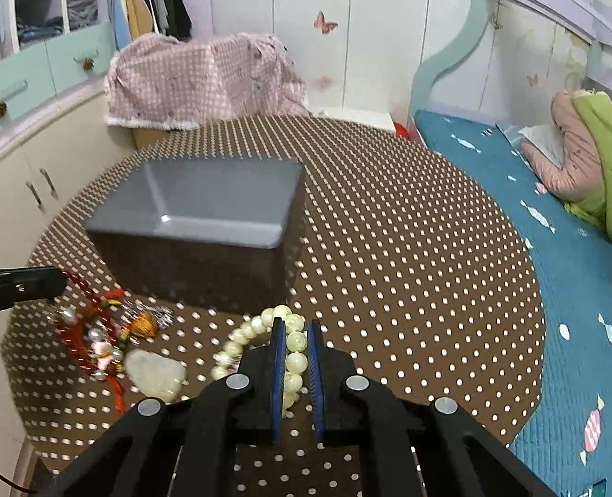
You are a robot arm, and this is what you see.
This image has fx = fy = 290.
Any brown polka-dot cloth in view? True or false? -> True
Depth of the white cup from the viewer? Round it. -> I can't tell, because I don't see any white cup.
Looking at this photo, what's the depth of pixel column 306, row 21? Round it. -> That's 114 cm.
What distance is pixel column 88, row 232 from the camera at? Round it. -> Maybe 15 cm.
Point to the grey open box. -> column 202, row 214
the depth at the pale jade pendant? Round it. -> I'd say 14 cm.
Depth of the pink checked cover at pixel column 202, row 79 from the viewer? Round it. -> Roughly 78 cm.
